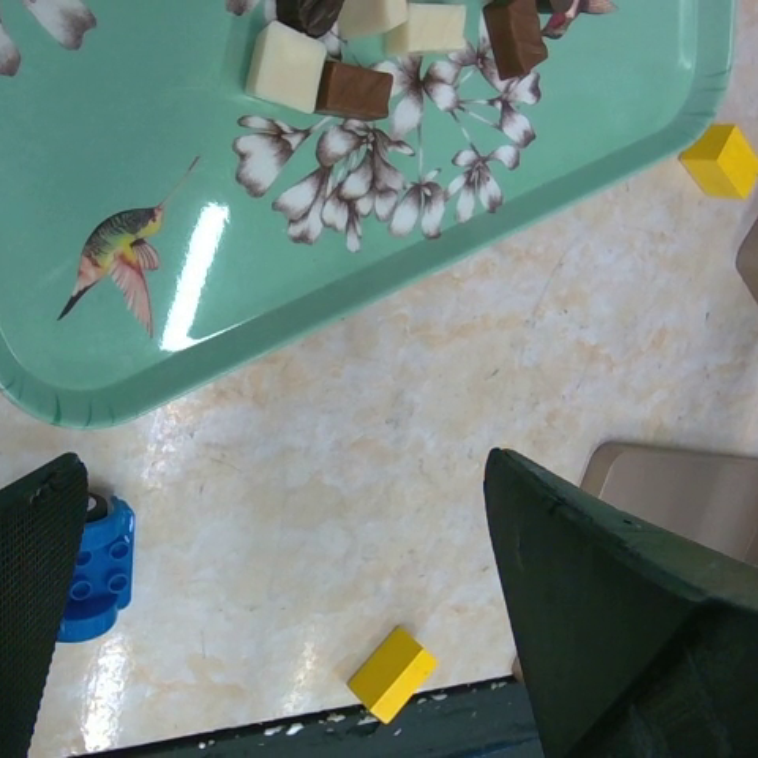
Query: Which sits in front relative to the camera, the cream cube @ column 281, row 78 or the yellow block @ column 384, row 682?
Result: The cream cube.
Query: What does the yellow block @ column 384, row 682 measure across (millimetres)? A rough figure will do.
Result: 33 mm.
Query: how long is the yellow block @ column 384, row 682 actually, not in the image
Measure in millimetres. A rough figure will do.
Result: 48 mm.
